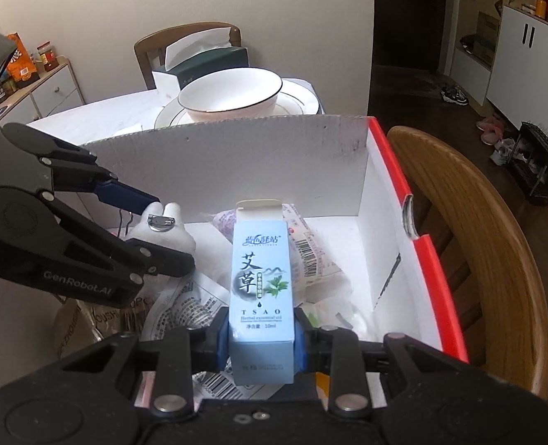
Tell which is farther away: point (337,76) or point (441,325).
point (337,76)

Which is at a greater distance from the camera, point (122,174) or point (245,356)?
point (122,174)

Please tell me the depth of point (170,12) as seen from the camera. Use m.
0.945m

